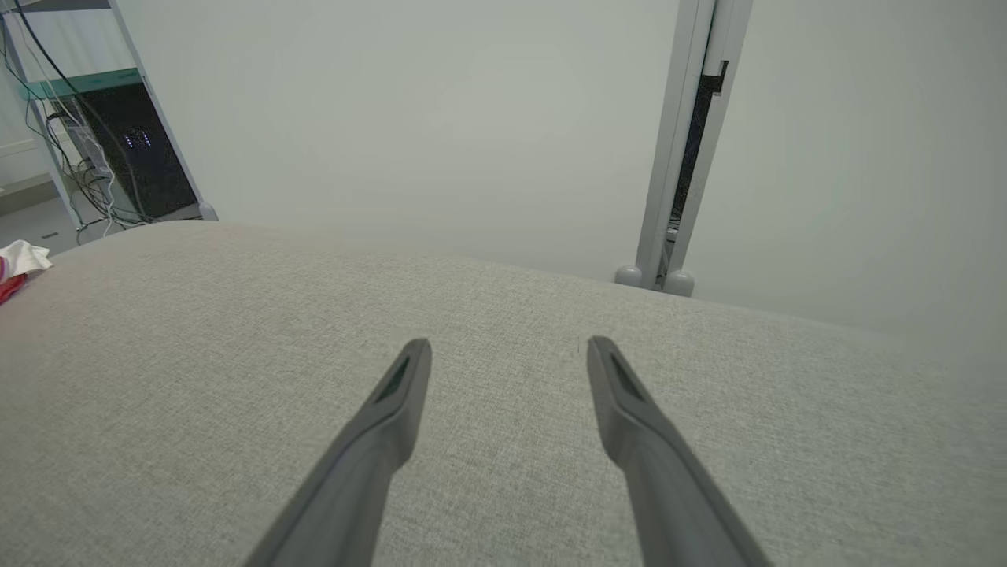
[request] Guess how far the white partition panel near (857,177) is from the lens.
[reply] The camera is 16.6 inches from the white partition panel near (857,177).
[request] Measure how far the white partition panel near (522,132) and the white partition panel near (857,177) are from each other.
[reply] About 15.9 inches.
